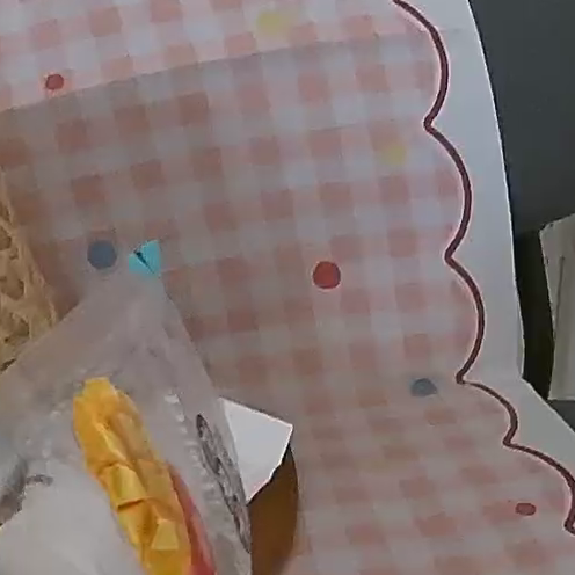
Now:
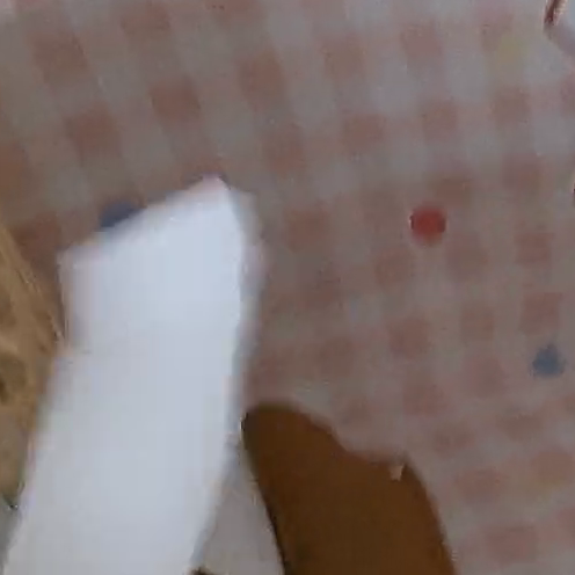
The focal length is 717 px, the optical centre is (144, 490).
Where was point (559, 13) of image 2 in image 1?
[434, 122]
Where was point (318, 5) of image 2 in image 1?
[252, 112]
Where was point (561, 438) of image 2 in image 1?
[414, 436]
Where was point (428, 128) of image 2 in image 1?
[327, 204]
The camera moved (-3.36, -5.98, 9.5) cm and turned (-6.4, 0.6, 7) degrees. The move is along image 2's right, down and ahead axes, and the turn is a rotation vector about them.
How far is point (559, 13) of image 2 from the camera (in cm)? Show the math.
Match in image 1: (434, 122)
Lens distortion: too large to triangulate
Depth by eye ~ 18.4 cm
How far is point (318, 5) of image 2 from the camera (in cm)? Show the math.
Match in image 1: (252, 112)
Lens distortion: too large to triangulate
Depth by eye ~ 19.4 cm
